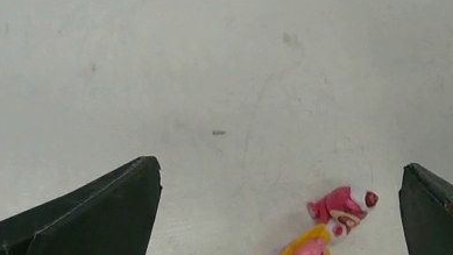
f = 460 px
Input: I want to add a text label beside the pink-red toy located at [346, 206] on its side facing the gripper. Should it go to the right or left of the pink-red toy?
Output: left
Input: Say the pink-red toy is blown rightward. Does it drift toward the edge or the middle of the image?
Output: the edge
